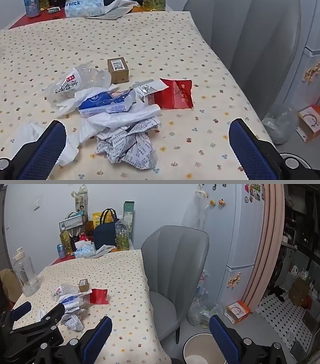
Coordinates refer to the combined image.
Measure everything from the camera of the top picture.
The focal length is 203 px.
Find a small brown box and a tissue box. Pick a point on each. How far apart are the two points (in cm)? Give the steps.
Small brown box: pixel (118, 69), depth: about 34.6 cm
Tissue box: pixel (81, 6), depth: about 64.2 cm
Gap across the image: about 27.2 cm
Depth gap = 64.2 - 34.6 = 29.6 cm
Total distance = sqrt(gap across the image^2 + depth gap^2) = sqrt(27.2^2 + 29.6^2) = 40.2 cm
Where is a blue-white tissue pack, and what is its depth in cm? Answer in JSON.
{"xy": [107, 104], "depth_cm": 26.1}
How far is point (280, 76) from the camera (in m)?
0.492
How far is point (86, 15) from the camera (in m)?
0.654
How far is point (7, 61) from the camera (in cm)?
42.6
